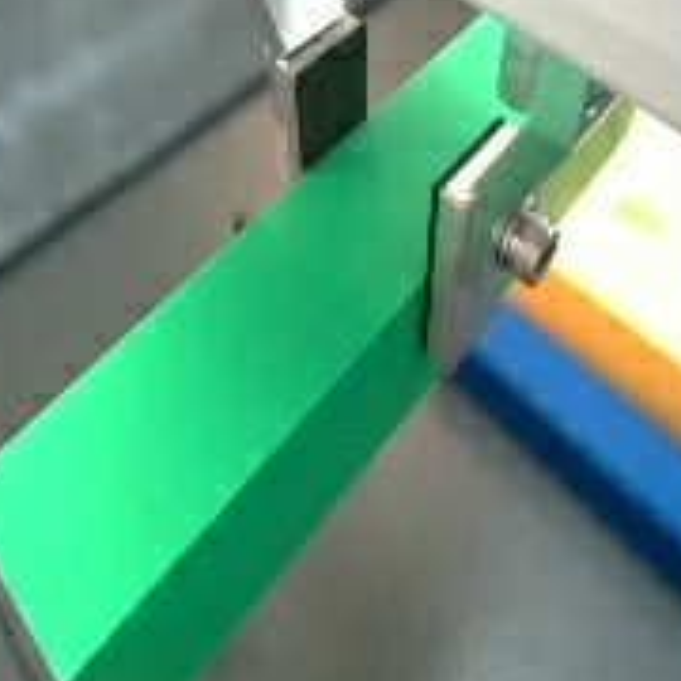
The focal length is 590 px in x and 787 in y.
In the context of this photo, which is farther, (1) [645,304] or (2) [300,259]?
(1) [645,304]

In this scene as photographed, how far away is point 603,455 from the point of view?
330mm

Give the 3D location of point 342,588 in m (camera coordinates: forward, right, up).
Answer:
(0.339, 0.001, -0.109)

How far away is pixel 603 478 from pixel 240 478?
0.921 ft

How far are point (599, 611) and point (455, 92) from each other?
256 mm

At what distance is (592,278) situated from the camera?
37.3cm

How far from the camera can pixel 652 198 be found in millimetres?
406

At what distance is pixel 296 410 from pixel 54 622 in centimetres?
5.1

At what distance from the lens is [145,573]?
3.97 inches

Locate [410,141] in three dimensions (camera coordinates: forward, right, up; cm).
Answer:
(15.7, 1.8, 3.9)

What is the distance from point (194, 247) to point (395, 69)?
0.250 m

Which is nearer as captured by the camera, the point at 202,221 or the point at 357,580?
the point at 357,580

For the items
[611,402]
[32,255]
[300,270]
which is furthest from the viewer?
[32,255]

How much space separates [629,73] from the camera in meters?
0.065

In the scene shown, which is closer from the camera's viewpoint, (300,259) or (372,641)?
(300,259)

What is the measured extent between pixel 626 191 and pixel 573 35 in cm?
38.9

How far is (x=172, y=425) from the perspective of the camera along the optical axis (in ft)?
0.378

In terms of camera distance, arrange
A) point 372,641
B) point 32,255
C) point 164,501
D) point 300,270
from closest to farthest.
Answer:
point 164,501 → point 300,270 → point 372,641 → point 32,255

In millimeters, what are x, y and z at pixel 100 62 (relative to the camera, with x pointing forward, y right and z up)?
(515, -203, 176)

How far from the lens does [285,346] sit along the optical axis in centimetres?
12.5

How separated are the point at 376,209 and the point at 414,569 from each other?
23.6 centimetres

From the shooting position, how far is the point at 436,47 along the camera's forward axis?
0.612m

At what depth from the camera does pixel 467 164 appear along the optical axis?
0.121 m
